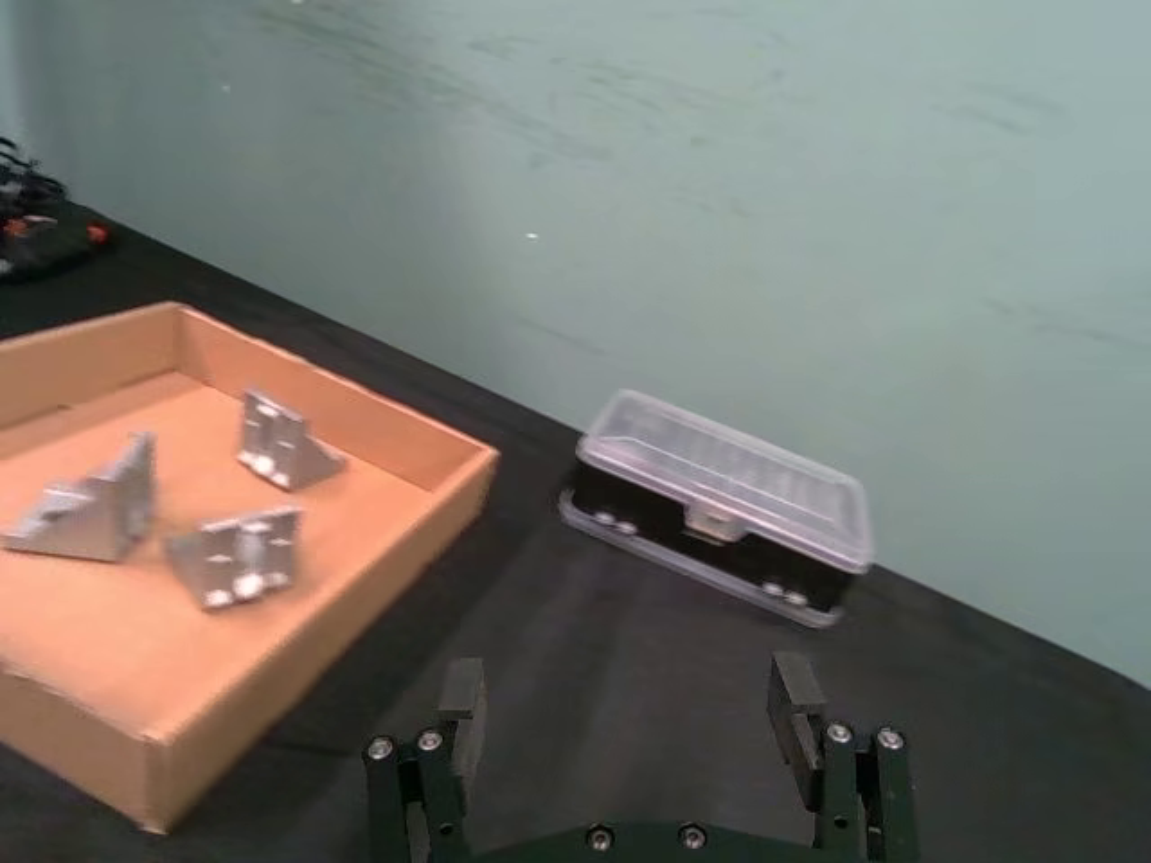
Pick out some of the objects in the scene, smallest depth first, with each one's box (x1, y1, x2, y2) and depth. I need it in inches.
cardboard box: [0, 304, 496, 831]; 8.9 in
silver metal bracket: [4, 433, 156, 563]; 10.0 in
silver metal bracket: [165, 505, 302, 609]; 10.0 in
silver metal bracket: [237, 390, 345, 491]; 12.8 in
clear plastic box: [561, 390, 874, 626]; 14.4 in

